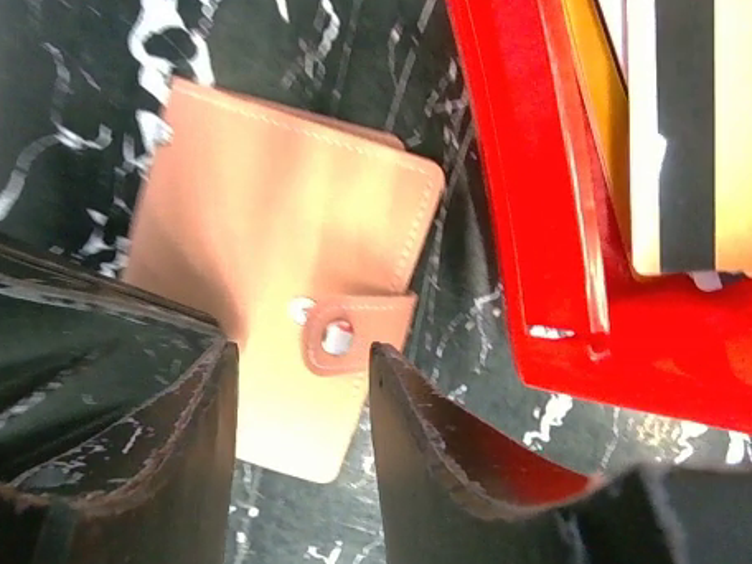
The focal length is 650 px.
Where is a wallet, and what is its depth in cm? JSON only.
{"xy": [282, 218], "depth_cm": 18.0}
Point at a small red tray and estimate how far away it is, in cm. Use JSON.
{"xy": [737, 358], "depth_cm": 13.4}
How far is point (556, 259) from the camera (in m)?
0.152
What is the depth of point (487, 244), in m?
0.192
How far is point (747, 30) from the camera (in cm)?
14.9
